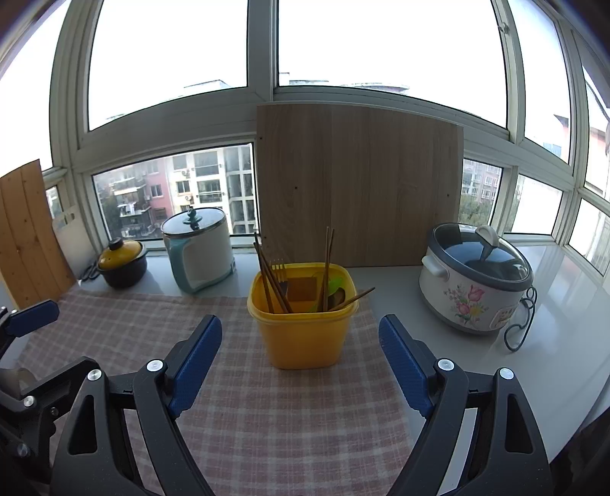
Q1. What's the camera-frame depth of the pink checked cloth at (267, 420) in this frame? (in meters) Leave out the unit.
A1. 0.270

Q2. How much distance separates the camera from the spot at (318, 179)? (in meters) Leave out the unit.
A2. 0.525

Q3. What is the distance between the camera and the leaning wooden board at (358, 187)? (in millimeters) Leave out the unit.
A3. 530

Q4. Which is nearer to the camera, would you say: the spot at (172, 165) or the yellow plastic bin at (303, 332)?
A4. yellow plastic bin at (303, 332)

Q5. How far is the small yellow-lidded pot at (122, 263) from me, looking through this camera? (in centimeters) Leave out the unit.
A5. 48.1

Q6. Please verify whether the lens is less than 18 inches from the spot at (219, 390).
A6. yep

